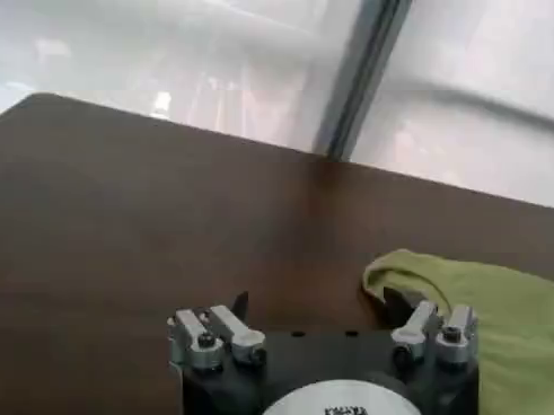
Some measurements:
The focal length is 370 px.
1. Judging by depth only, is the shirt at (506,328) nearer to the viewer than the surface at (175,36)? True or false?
true
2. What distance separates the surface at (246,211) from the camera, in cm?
Approximately 47.3 centimeters.
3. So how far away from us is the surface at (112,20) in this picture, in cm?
Maybe 70.8 centimeters.
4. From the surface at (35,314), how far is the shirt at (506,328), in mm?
Around 434 millimeters, point to point.
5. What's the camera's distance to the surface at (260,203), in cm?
Depth: 49.4 centimeters.
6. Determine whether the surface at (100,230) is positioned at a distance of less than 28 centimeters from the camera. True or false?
false
